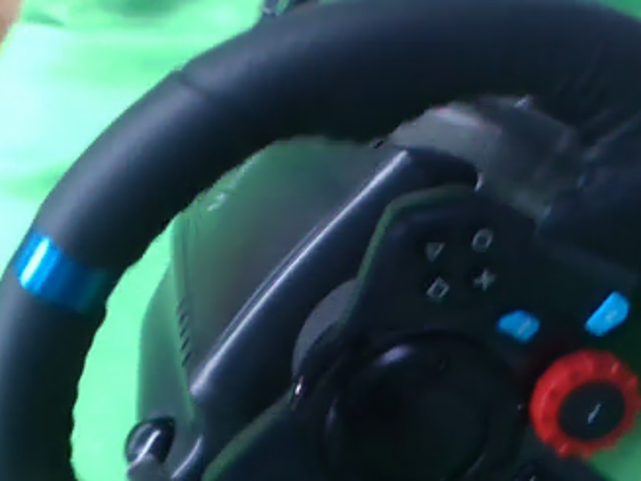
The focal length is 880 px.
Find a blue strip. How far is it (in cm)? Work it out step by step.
Location: (67, 284)
Opposite edges: (17, 253), (102, 302)
Size in the image = sqrt((102 - 17)**2 + (302 - 253)**2) = 98 px
True size ~ 2.5 cm
Distance from the camera = focal length * true size / size in the image = 880 * 2.5 / 98 = 22.4 cm
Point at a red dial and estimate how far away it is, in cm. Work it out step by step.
Location: (585, 399)
Opposite edges: (544, 443), (623, 364)
Size in the image = sqrt((623 - 544)**2 + (443 - 364)**2) = 112 px
True size ~ 3.6 cm
Distance from the camera = focal length * true size / size in the image = 880 * 3.6 / 112 = 28.3 cm
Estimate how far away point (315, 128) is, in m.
0.226
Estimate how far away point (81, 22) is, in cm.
58.7
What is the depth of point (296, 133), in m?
0.227
